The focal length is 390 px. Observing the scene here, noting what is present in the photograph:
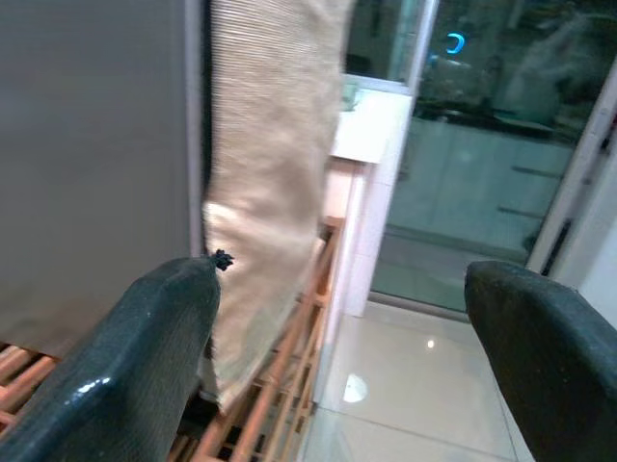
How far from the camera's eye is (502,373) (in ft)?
0.276

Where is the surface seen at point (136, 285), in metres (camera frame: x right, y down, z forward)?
(-0.034, 0.011, 0.075)

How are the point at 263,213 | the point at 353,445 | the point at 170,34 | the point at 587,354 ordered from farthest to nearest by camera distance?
1. the point at 353,445
2. the point at 263,213
3. the point at 170,34
4. the point at 587,354

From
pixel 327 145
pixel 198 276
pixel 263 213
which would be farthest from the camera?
pixel 327 145

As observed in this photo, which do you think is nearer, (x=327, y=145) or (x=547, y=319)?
(x=547, y=319)

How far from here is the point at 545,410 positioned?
0.070m

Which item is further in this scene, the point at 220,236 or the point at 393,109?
the point at 393,109

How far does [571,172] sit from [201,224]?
4.443 ft

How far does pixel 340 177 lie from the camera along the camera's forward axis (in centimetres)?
77.7

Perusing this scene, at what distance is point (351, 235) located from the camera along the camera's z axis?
821 millimetres

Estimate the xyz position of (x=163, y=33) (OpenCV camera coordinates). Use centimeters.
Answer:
(-8.7, -11.5, 22.6)

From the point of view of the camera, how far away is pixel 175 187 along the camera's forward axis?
0.265 metres

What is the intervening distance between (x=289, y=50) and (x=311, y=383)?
85.0 centimetres

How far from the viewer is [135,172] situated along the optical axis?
0.270 m

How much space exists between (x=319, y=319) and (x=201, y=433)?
49.2cm

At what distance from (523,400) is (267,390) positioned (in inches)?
14.78

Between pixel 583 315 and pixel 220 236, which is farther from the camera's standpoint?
pixel 220 236

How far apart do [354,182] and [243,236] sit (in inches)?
20.57

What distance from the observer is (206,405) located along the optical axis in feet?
1.129

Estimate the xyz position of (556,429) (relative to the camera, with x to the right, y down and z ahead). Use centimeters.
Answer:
(4.2, 3.4, 6.7)

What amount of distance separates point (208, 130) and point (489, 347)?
208 mm

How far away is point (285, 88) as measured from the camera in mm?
258

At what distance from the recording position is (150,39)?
230 mm
